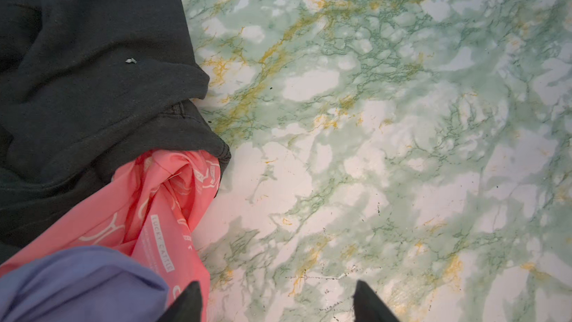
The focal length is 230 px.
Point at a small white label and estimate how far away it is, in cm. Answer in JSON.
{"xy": [165, 259], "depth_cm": 15.7}
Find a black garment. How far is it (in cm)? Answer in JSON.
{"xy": [45, 112], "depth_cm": 16.3}
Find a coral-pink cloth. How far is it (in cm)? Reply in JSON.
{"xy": [140, 217], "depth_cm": 16.1}
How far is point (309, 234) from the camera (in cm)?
28.0
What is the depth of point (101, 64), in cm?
18.2
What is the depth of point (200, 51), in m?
0.318
